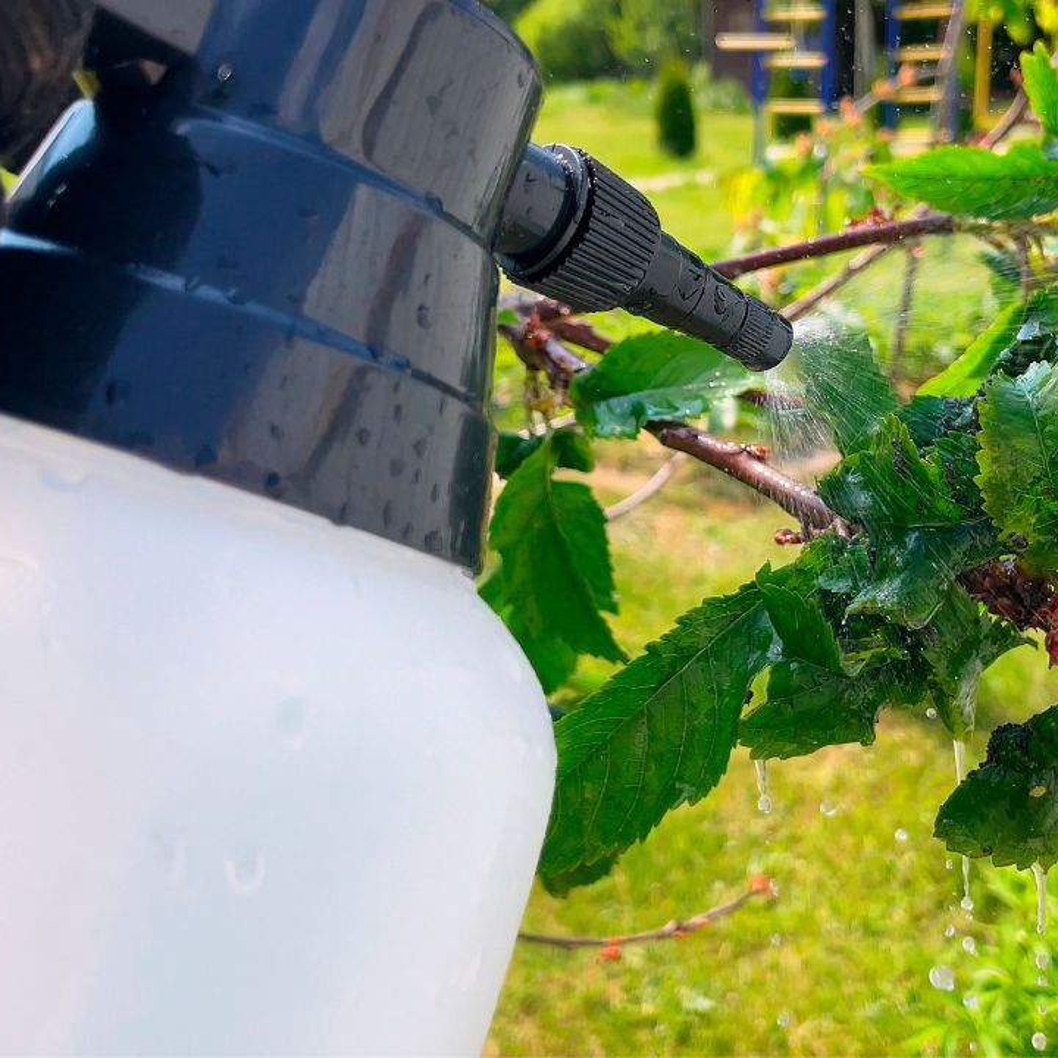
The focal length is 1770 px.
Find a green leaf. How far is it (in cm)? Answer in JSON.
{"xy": [656, 733], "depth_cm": 39.7}
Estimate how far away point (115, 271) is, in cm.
27.9
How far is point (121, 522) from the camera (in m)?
0.28
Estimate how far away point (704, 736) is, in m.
0.40
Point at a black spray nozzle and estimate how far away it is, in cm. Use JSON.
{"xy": [622, 257], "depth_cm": 34.8}
